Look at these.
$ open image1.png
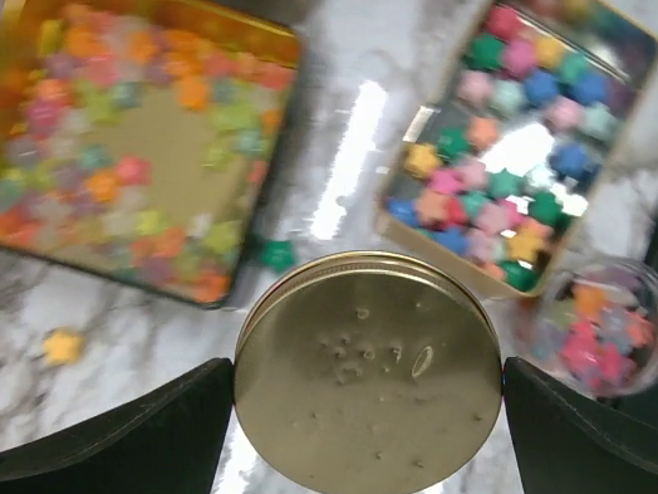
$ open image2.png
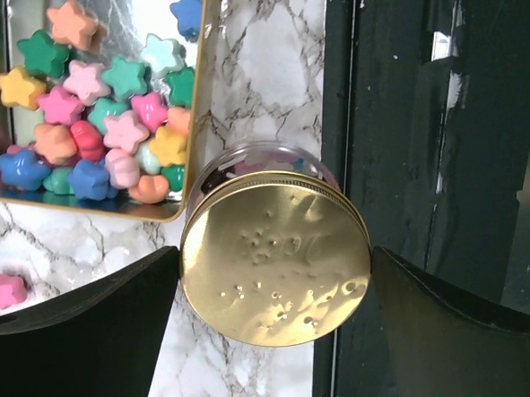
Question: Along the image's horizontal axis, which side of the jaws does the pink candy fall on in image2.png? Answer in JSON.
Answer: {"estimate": "left"}

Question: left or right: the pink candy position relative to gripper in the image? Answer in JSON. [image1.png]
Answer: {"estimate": "right"}

